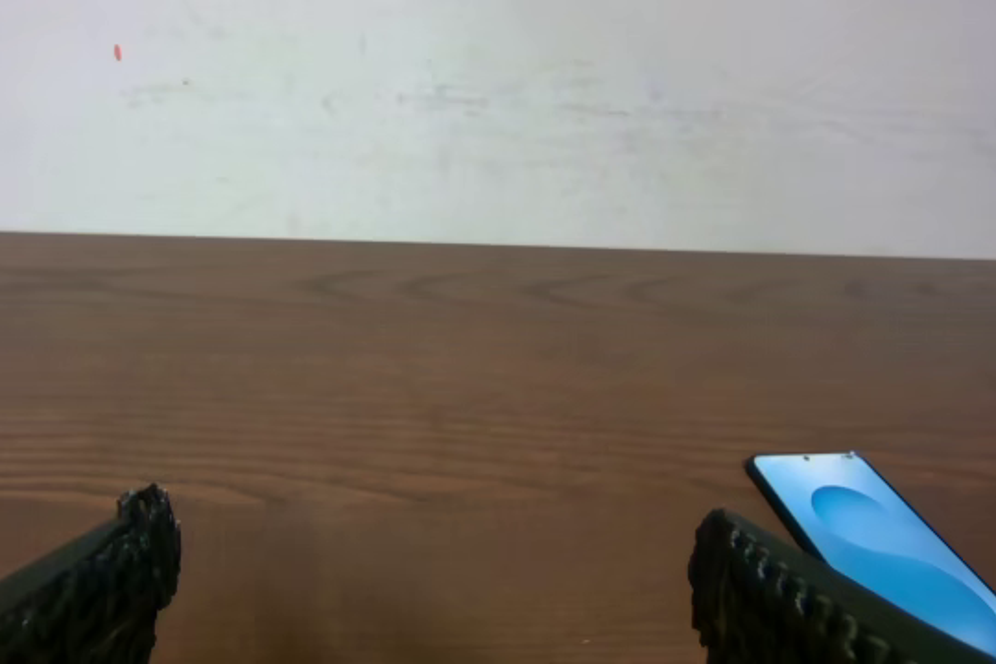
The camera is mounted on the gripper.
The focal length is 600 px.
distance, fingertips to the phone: 32.5cm
